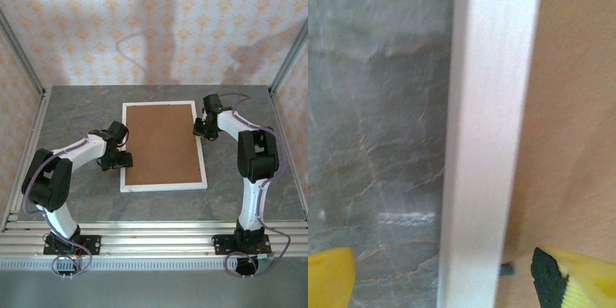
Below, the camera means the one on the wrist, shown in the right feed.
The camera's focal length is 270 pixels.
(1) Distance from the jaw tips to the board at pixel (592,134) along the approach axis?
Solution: 1.3 in
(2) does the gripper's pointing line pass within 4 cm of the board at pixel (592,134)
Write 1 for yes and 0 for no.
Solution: 0
